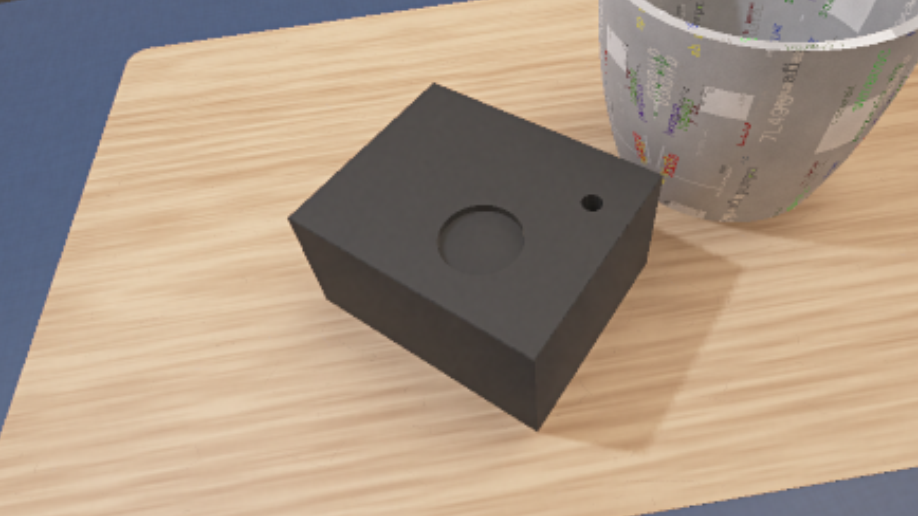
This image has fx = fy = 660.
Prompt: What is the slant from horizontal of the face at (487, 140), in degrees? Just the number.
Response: 0

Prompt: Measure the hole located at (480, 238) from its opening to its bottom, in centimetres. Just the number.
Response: 0.4

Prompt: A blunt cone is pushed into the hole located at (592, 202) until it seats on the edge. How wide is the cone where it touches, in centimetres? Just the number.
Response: 0.9

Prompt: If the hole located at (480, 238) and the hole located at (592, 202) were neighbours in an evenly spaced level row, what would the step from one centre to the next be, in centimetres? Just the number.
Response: 4.6

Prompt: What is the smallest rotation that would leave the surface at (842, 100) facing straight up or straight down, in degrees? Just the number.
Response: 87

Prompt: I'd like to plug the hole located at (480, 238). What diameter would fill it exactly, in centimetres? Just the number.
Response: 3.4

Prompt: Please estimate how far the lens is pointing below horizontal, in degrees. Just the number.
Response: 54

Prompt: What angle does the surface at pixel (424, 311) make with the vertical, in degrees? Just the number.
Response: 0

